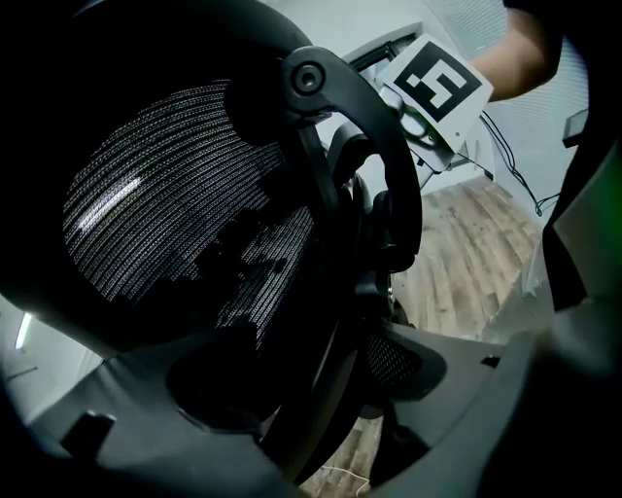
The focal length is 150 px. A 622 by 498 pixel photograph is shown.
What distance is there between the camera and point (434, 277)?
0.91 metres

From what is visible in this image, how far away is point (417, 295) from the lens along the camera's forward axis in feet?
3.04

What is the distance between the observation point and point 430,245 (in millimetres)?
1096

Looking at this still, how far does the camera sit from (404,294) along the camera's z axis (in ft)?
3.30

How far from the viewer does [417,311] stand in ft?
2.80

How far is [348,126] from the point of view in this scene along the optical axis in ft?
0.44

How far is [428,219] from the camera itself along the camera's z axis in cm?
127.9

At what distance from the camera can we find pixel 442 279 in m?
0.85

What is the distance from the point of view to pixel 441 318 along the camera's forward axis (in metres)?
0.70
